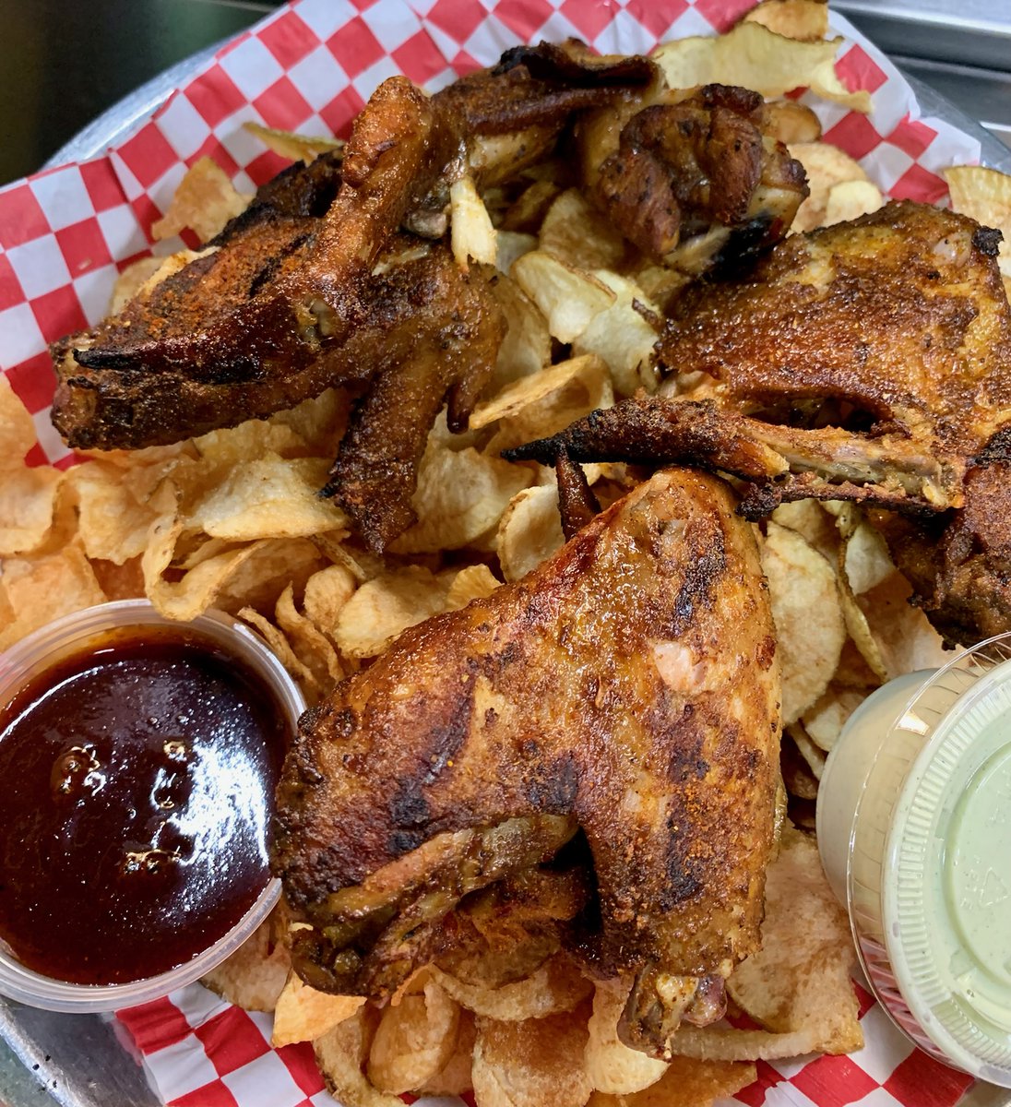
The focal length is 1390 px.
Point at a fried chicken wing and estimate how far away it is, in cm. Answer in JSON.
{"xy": [558, 762], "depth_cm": 22.1}
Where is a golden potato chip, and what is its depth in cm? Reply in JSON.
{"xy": [802, 956], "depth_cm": 27.2}
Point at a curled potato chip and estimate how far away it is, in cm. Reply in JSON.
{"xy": [758, 63], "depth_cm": 29.4}
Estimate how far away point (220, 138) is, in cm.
30.3
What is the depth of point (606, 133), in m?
0.276
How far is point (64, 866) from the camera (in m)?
0.264
